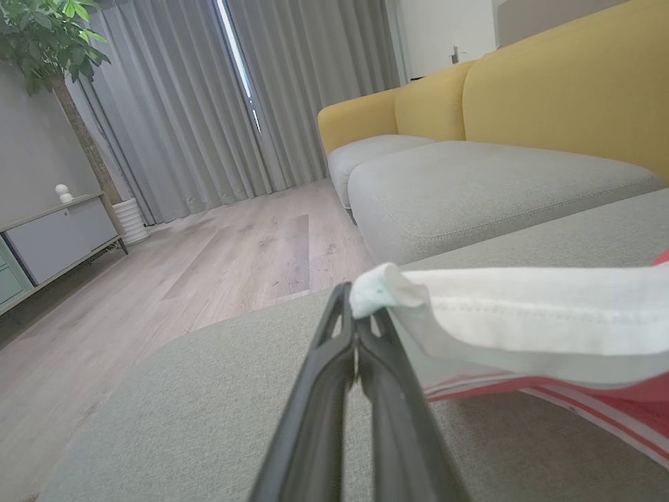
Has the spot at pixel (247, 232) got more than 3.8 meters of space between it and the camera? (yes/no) no
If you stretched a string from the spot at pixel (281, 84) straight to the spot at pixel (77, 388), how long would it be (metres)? 3.09 meters
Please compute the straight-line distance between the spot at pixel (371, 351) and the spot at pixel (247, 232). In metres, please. 2.38 meters
